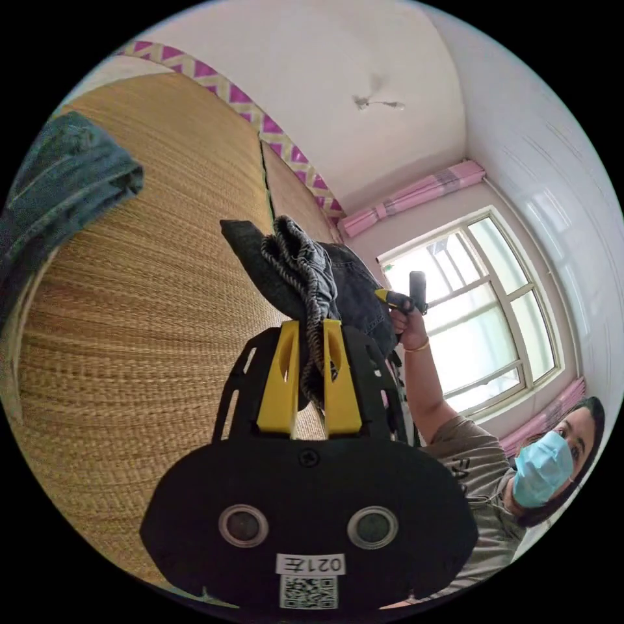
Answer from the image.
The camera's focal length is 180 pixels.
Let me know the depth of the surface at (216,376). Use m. 0.268 m
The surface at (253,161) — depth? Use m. 0.774 m
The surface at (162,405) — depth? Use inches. 6.9 in
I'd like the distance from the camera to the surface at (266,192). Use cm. 76.1 cm
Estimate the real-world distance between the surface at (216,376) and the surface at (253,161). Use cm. 110.5 cm
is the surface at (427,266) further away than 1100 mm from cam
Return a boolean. true
